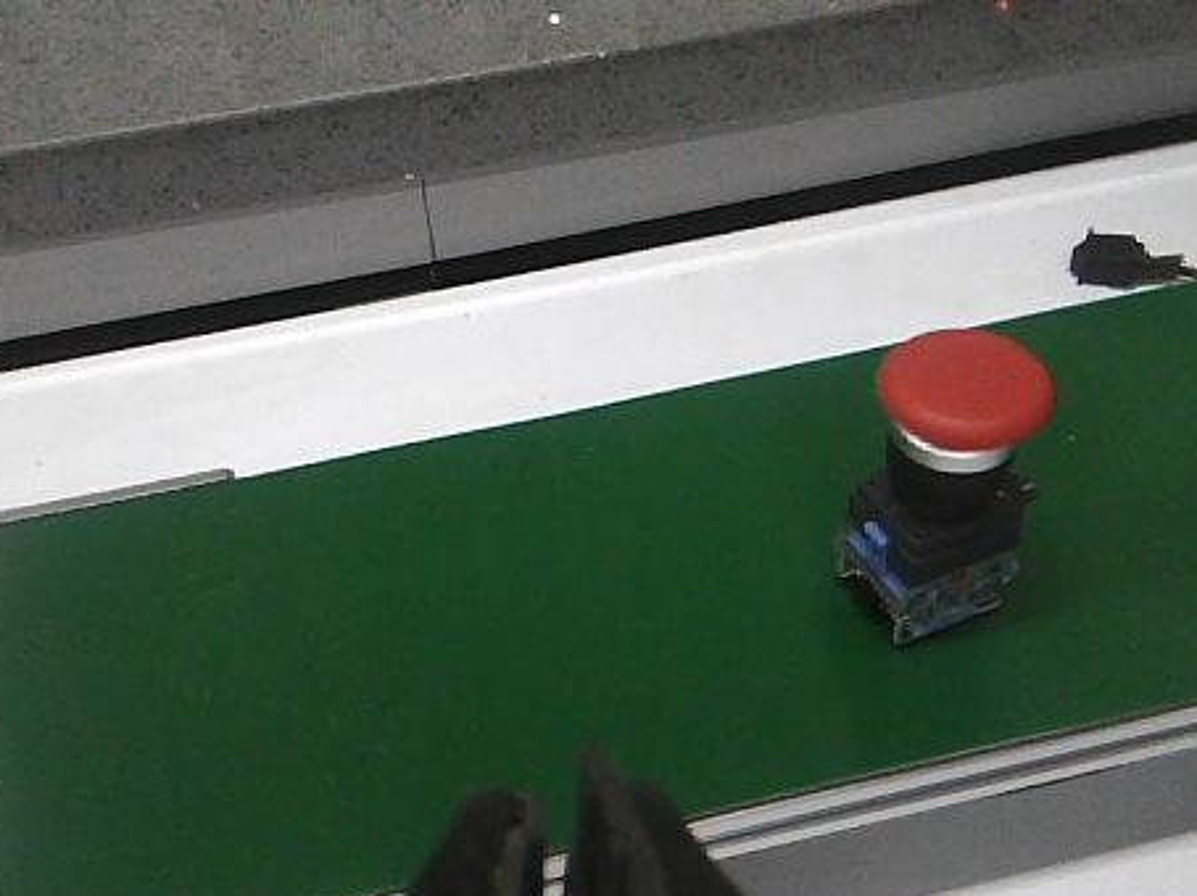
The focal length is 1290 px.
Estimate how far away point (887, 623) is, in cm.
34.1
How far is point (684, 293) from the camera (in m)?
0.55
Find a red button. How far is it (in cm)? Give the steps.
Position in the image: (963, 388)
Opposite edges: (881, 390), (1053, 390)
Apparent size = 1053 - 881 = 172 px
Real size ≈ 3.6 cm
Depth = focal length * real size / apparent size = 1290 * 3.6 / 172 = 27.0 cm
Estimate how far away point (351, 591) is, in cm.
36.4
